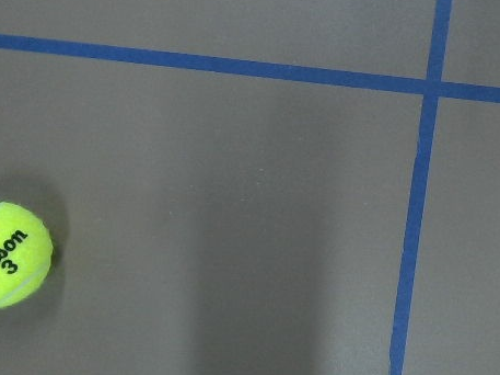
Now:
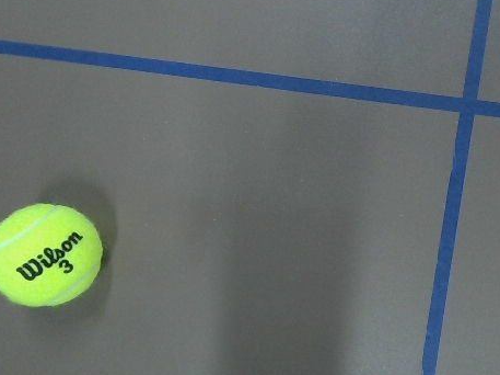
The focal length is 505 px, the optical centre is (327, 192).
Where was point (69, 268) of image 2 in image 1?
[13, 268]
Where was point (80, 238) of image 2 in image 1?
[24, 236]
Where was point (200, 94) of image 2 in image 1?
[152, 81]
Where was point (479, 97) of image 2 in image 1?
[443, 78]
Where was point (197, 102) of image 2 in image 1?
[149, 89]
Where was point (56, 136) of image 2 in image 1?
[0, 128]
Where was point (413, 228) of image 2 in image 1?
[377, 217]
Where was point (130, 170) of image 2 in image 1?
[80, 163]
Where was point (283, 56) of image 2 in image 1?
[239, 39]
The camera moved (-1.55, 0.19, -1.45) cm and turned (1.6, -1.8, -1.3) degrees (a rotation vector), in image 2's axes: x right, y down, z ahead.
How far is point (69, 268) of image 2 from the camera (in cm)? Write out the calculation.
Match in image 1: (13, 268)
Lens distortion: small
Without the rotation = (13, 268) rotated by (-1.6, 1.8, 1.3) degrees = (32, 274)
Shift in x = 32 - 69 = -37 px
Pixels from centre = 32 - 327 = -295 px
Depth = (focal length · move right - pixels from centre · move ahead) / shift = (505 · (-1.55) - (-295) · (-1.45)) / (-37) = (-782.75 - 427.75) / (-37) = -1210.5 / (-37) = 32.7 cm
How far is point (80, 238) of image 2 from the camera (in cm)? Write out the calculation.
Match in image 1: (24, 236)
Lens distortion: small
Without the rotation = (24, 236) rotated by (-1.6, 1.8, 1.3) degrees = (43, 243)
Shift in x = 43 - 80 = -37 px
Pixels from centre = 43 - 327 = -284 px
Depth = (focal length · move right - pixels from centre · move ahead) / shift = (505 · (-1.55) - (-284) · (-1.45)) / (-37) = (-782.75 - 411.8) / (-37) = -1194.55 / (-37) = 32.3 cm
